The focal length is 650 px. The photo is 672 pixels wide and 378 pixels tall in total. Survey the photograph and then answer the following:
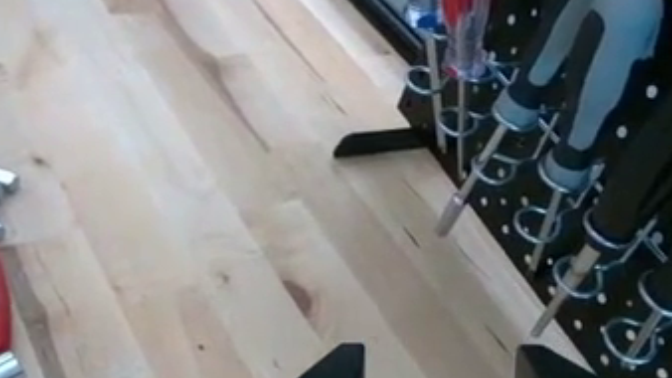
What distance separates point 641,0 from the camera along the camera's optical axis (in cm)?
23.5

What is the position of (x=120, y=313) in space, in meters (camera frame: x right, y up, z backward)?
(-0.109, -0.064, -0.330)

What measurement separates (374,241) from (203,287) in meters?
0.12

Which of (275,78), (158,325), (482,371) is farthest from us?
(275,78)

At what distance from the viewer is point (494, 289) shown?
1.341 ft

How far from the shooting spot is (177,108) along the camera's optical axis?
459 mm

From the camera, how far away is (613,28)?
0.24 m

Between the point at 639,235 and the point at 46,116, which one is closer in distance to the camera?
the point at 639,235

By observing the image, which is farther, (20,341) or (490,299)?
(490,299)

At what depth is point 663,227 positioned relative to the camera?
10.95 inches

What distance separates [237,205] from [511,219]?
0.17 meters

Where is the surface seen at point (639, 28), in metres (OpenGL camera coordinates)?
(0.113, 0.059, -0.237)

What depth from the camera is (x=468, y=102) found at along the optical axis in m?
0.38

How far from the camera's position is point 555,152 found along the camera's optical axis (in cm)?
30.3

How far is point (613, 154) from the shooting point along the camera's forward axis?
292 millimetres

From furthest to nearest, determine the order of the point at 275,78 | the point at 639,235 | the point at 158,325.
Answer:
the point at 275,78 > the point at 158,325 > the point at 639,235

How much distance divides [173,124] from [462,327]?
0.765ft

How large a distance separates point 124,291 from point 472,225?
236 mm

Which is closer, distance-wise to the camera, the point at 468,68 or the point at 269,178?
the point at 468,68

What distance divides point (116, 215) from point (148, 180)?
36 millimetres

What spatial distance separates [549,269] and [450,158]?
107 mm

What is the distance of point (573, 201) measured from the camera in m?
0.33

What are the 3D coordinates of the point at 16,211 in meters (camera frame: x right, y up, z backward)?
(-0.173, -0.013, -0.361)
